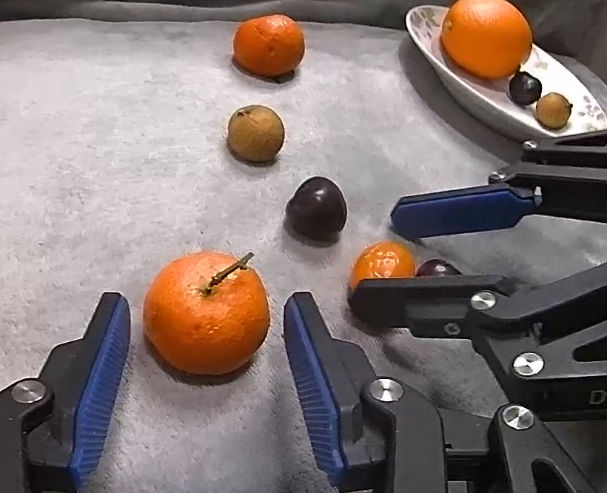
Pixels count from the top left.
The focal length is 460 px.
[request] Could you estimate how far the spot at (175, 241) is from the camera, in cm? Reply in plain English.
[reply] From the lens, the spot at (175, 241) is about 16.0 cm away.
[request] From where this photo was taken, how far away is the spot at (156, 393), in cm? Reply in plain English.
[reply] As far as I can tell, the spot at (156, 393) is 12.5 cm from the camera.
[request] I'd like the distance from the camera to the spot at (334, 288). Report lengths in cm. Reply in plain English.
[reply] The camera is separated from the spot at (334, 288) by 16.8 cm.
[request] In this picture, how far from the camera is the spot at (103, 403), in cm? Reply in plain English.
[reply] Looking through the camera, the spot at (103, 403) is about 8.6 cm away.
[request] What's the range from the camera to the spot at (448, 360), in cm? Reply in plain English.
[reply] Along the camera's viewing axis, the spot at (448, 360) is 15.9 cm out.
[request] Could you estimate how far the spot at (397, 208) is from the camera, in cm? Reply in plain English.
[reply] The z-distance from the camera to the spot at (397, 208) is 18.7 cm.
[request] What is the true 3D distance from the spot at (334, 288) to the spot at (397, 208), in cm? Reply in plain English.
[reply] From the spot at (334, 288) to the spot at (397, 208) it is 4.5 cm.
